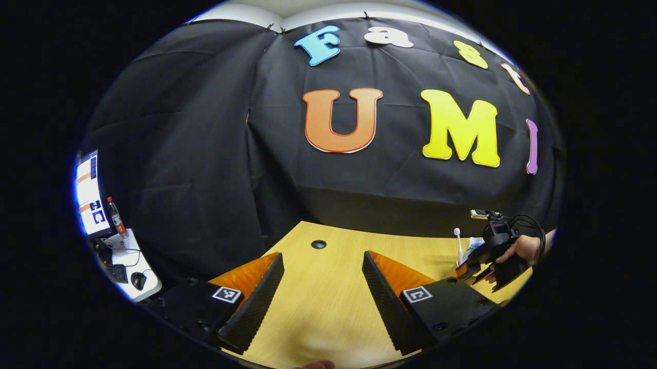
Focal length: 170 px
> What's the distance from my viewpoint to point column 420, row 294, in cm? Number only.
6.0
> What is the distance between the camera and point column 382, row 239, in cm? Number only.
56.5
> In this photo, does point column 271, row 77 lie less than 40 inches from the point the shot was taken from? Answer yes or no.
yes
